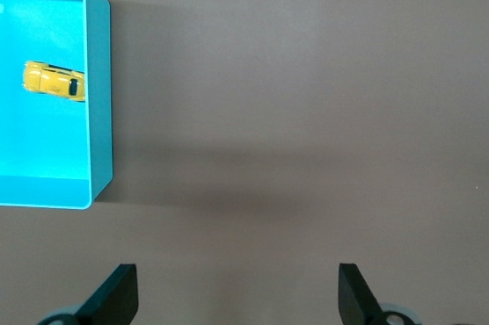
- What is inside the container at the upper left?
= It is a small yellow toy car.
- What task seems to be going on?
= A gripper seems to be putting a toy into a container or taking it out.
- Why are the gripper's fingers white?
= They're actually black.
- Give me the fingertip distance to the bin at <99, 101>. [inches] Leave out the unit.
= 16.4
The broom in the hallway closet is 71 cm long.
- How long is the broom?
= The broom is 71 cm long.
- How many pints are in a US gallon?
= There are 8 pints in a US gallon.
